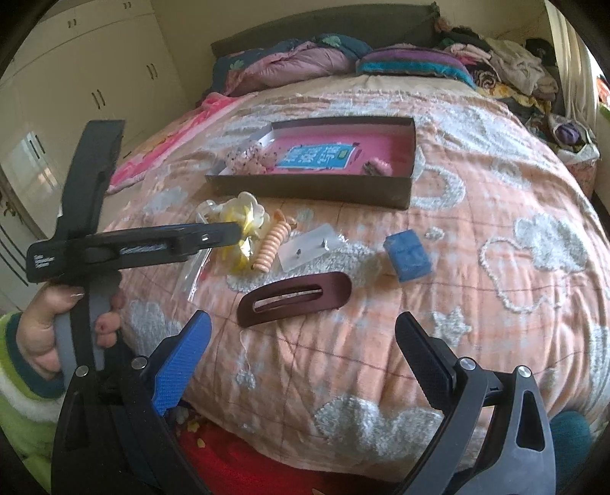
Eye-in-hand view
[request] What's the as-the-crow-flies distance from the peach quilted bed at pixel (477, 213) to the dark maroon oval hair clip at pixel (294, 299) (mm)? Tell me briefly.
[reply] Roughly 218 mm in a straight line.
[request] What's the as-the-crow-flies distance from pixel (409, 169) to pixel (298, 241) (mm)? Tell me briefly.
[reply] Roughly 181 mm in a straight line.
[request] What's the as-the-crow-flies distance from pixel (303, 314) to pixel (431, 176) (mm)? Tell me briefly.
[reply] Roughly 240 mm in a straight line.
[request] What's the as-the-crow-flies distance from pixel (305, 205) to pixel (267, 230) (mm)? Tell me briefly.
[reply] Roughly 61 mm in a straight line.
[request] i need the depth for pixel (298, 241)
(Unit: mm) Tell me briefly.
[reply] 247 mm from the camera.
[request] Please tell me the depth of the dark maroon oval hair clip at pixel (294, 299) as seen from the camera. (Unit: mm) Tell me briefly.
[reply] 187 mm from the camera.
